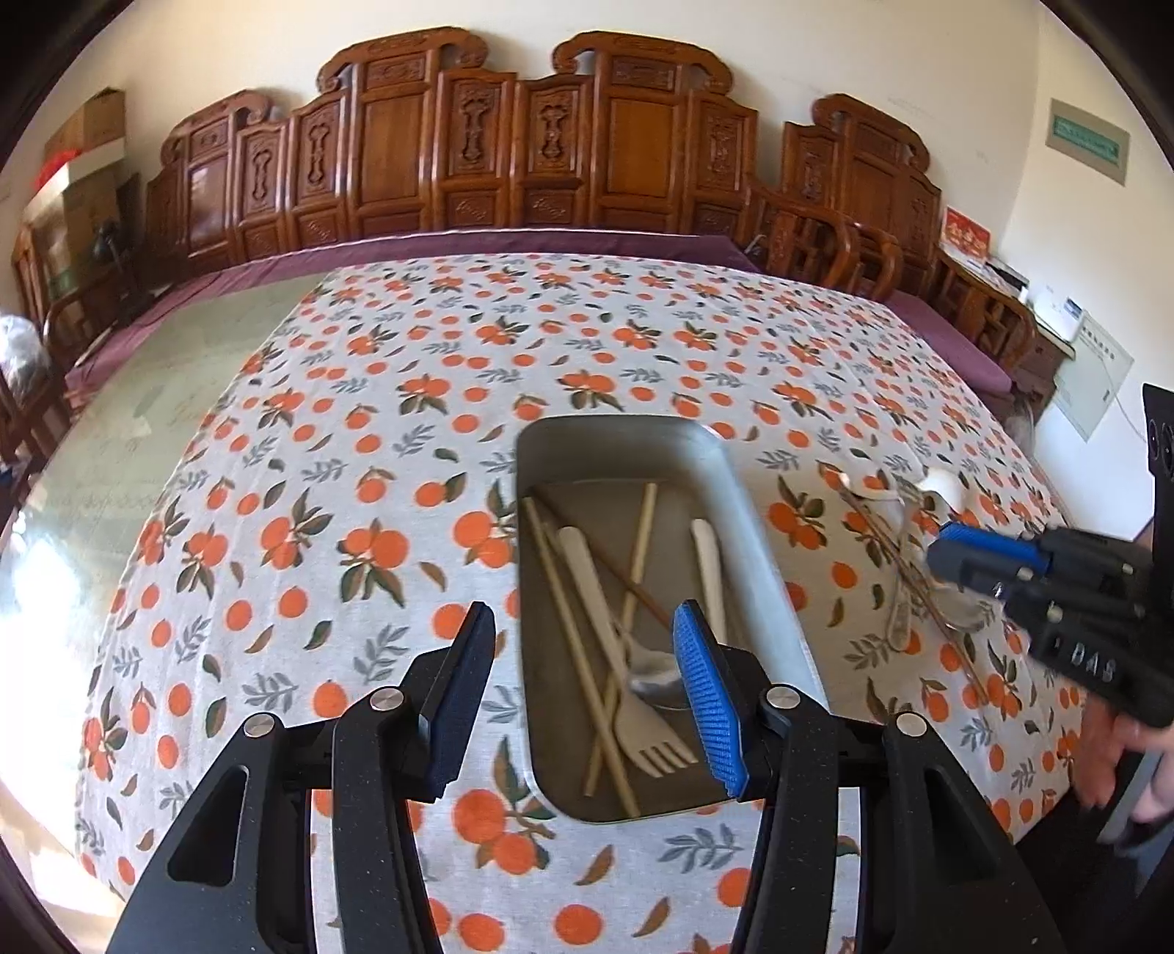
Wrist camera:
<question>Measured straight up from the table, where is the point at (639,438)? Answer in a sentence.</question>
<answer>Relative to the table, the height of the point at (639,438) is 40 millimeters.</answer>
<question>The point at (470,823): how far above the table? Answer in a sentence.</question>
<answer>The point at (470,823) is 0 millimeters above the table.</answer>
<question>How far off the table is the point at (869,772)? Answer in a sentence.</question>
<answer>Measured up from the table, the point at (869,772) is at 145 millimeters.</answer>
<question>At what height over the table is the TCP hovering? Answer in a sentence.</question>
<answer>The tool tip's height over the table is 99 millimeters.</answer>
